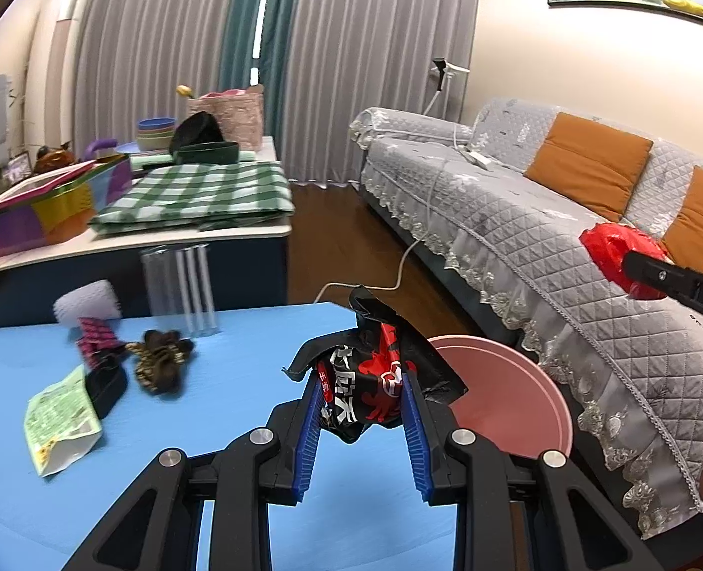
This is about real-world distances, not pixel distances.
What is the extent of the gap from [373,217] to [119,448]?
1549 millimetres

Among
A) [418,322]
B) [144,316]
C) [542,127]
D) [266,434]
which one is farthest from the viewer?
[542,127]

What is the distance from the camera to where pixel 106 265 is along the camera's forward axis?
0.896ft

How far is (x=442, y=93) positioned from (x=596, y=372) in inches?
81.84

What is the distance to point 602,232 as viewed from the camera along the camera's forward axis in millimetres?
162

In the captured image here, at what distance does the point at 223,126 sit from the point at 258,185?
0.464 m

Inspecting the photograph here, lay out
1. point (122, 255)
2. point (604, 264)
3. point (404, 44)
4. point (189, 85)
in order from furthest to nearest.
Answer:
point (404, 44) > point (189, 85) > point (122, 255) > point (604, 264)

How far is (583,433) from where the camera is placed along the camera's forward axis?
0.438m

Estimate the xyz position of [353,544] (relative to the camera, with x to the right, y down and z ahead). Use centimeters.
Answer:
(-0.1, 17.7, 15.5)

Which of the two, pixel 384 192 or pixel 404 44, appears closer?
pixel 384 192

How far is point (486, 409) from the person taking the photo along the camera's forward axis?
43.4cm

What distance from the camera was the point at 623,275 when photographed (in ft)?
0.477

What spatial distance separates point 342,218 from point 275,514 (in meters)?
1.492

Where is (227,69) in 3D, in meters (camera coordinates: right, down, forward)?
(-0.809, -1.393, 1.499)

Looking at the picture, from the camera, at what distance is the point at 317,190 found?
2.012m

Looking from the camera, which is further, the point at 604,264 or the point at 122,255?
the point at 122,255

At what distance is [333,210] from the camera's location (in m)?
1.679

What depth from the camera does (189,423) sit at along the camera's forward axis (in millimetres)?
221

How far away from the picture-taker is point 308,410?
0.296 feet

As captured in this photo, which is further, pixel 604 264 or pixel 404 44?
pixel 404 44

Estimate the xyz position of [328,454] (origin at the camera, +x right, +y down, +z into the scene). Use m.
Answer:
(-0.020, 0.134, 0.219)

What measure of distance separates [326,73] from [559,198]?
1.665 metres

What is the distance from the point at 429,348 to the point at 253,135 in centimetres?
83.4
